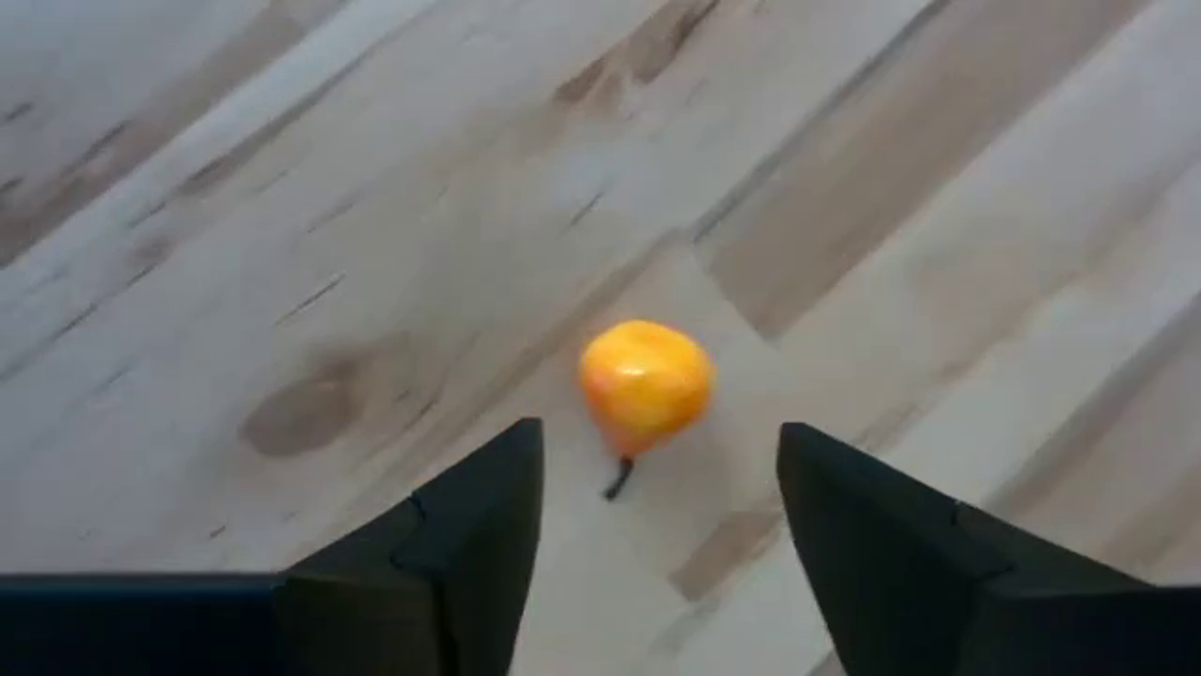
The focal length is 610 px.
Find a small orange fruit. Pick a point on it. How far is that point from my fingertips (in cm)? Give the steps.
Where the fingertips would meet: pixel (661, 449), depth ≈ 11.0 cm
Small orange fruit: pixel (644, 365), depth ≈ 13.7 cm
Ahead = object depth − fingertip depth = 13.7 − 11.0 = 2.7 cm
Right of the fingertips ≈ -0.1 cm
Down from the fingertips ≈ -1.4 cm
Straight-line distance = √(ahead² + right² + down²) = √(2.7² + (-0.1)² + (-1.4)²) = 3.0 cm
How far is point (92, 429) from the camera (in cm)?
13.9
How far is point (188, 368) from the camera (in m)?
0.142
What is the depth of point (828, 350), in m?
0.176
